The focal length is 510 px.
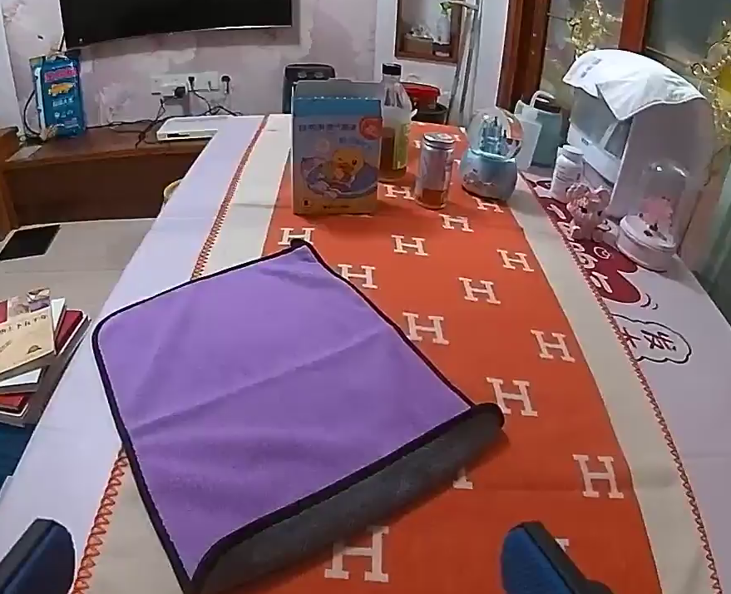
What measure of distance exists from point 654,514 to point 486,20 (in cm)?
214.8

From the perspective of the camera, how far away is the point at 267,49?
2.175m

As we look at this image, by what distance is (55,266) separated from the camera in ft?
6.197

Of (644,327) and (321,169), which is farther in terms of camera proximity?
(321,169)

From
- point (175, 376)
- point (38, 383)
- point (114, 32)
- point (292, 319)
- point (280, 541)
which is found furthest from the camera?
point (114, 32)

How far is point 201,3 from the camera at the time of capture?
1962 mm

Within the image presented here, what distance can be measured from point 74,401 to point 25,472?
0.284 feet

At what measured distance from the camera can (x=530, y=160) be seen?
100.1 centimetres

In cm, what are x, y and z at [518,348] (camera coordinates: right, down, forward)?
(16.6, 5.1, 53.6)

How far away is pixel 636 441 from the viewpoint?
444mm

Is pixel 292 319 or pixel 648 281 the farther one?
pixel 648 281

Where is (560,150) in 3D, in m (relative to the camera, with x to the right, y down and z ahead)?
(0.374, -0.286, 0.901)

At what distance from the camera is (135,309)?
1.702 ft

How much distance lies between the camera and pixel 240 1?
197.7 centimetres

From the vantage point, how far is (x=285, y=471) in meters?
0.374

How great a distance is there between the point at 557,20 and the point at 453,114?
0.862 metres

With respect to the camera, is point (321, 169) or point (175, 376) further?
point (321, 169)

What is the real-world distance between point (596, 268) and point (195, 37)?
213.6 cm

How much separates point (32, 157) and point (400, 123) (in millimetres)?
2054

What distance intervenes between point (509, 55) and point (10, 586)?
199.1 centimetres

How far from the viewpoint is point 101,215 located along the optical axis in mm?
2202

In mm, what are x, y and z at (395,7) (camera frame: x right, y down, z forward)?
(180, -1293, 2019)

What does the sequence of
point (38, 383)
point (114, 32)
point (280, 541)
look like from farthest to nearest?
point (114, 32)
point (38, 383)
point (280, 541)
